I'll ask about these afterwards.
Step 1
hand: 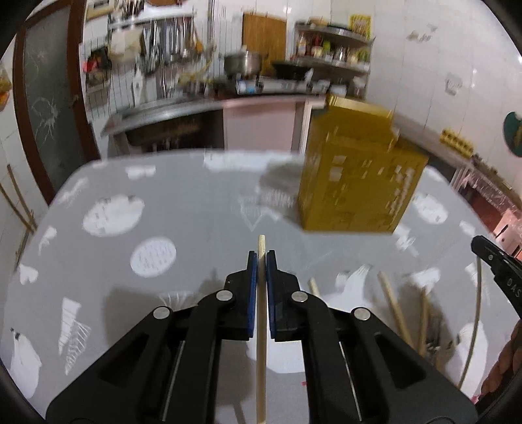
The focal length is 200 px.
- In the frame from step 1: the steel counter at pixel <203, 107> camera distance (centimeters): 85.8
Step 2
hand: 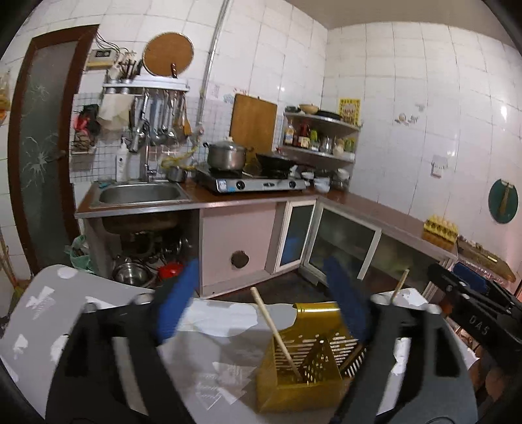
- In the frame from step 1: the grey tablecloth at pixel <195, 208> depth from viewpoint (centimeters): 28.4
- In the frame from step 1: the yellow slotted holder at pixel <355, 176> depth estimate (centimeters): 20.9
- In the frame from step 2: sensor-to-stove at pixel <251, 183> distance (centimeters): 117.1
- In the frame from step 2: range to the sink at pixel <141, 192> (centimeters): 94.3
